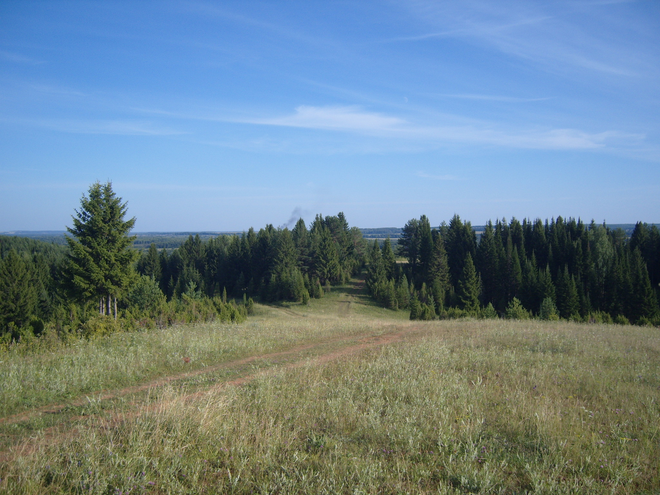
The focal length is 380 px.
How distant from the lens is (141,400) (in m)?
6.46

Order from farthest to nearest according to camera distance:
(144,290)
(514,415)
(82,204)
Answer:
(144,290), (82,204), (514,415)

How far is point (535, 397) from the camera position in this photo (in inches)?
271

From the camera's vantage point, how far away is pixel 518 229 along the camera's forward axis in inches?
3100

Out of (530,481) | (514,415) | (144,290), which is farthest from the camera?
(144,290)

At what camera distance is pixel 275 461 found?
170 inches

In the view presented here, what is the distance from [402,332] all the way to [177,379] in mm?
10745

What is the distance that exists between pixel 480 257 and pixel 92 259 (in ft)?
203

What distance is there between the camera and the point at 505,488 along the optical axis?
3.85 meters

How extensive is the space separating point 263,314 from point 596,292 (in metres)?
51.4

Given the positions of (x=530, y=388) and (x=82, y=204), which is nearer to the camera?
(x=530, y=388)

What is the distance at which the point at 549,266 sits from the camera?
6831cm

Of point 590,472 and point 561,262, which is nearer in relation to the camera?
point 590,472

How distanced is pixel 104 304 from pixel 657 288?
8079 cm

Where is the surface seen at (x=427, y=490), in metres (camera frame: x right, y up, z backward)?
(1.00, -2.50, -3.89)

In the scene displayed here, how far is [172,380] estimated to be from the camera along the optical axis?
7977 mm

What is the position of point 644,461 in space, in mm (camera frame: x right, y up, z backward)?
(3762, -2566, -4520)

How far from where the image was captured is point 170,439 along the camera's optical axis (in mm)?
4555

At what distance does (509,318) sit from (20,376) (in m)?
31.0

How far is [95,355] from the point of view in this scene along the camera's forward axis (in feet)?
30.6

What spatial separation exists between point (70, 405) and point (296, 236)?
2784 inches

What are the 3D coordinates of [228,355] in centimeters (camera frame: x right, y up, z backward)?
(-286, -305, -1066)
